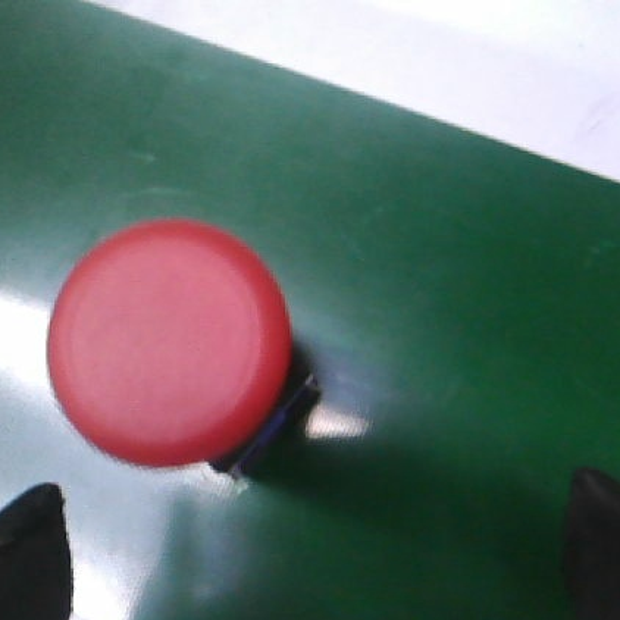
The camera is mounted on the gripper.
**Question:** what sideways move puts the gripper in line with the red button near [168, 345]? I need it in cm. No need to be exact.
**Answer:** About 2 centimeters left, I think.

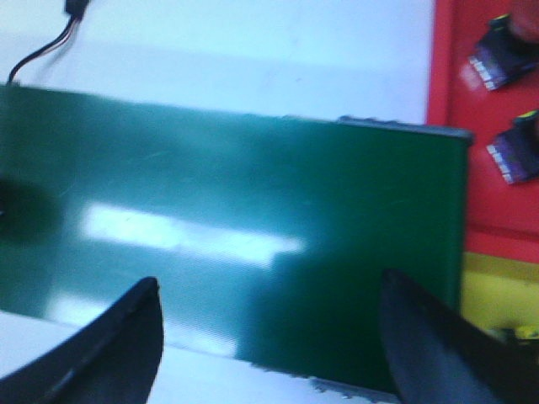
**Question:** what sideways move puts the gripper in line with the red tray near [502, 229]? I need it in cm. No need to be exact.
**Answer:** About 16 centimeters right, I think.

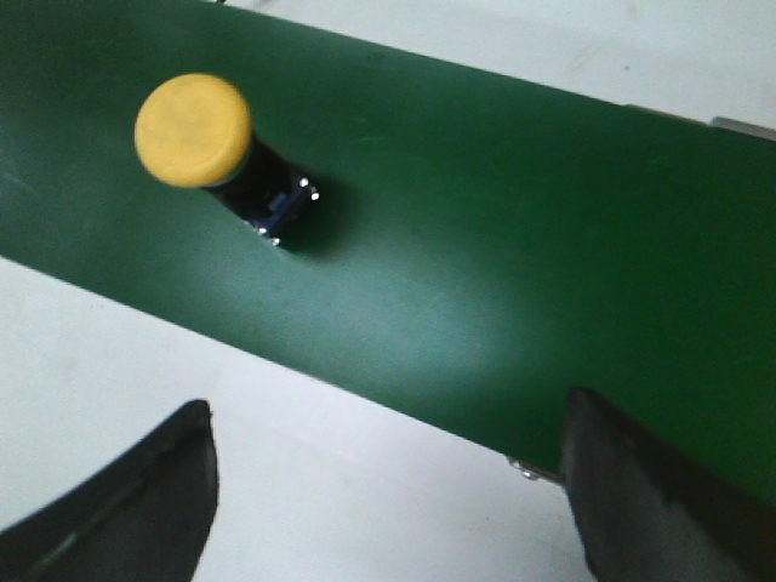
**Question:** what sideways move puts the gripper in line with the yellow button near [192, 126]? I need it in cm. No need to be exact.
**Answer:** About 6 centimeters left, I think.

